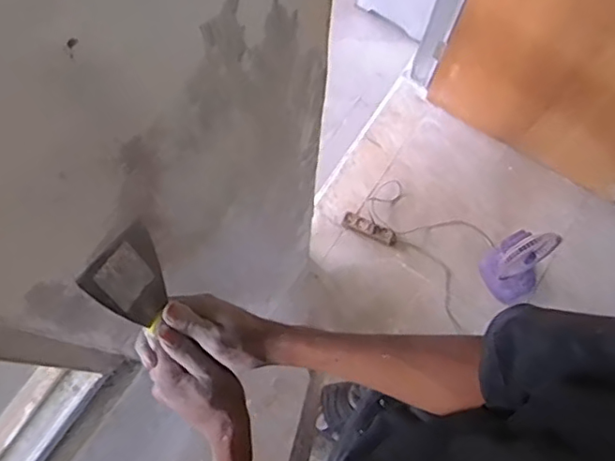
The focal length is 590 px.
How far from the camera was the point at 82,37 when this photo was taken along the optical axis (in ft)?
0.984

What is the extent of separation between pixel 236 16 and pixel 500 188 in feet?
5.183

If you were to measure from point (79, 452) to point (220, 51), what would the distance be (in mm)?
563

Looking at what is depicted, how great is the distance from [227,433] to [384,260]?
49.00 inches

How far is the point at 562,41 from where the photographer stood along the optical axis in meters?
1.384

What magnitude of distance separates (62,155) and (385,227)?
146.9 centimetres

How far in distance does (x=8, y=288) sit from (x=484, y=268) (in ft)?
5.106

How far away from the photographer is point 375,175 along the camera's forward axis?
6.031ft

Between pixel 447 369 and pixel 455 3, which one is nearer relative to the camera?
pixel 447 369

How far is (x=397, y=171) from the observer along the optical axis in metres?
1.836

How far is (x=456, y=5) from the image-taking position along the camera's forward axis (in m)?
1.498

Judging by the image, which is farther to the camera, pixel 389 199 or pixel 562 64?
pixel 389 199

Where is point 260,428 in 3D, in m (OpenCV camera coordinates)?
(-0.132, 0.553, 1.651)

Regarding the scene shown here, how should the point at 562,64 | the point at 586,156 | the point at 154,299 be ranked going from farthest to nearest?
the point at 586,156 > the point at 562,64 > the point at 154,299

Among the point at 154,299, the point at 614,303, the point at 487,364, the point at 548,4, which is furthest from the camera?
the point at 614,303

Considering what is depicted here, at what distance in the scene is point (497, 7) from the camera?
142.8cm

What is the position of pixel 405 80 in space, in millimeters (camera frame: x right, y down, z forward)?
(317, -487, 1907)

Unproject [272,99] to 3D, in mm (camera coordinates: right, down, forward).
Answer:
(-36, -132, 599)

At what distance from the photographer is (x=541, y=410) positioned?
0.391 metres

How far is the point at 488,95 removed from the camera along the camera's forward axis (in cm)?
170.2

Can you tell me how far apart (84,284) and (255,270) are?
0.608 metres

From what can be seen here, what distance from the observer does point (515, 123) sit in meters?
1.734

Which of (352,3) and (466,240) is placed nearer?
(466,240)
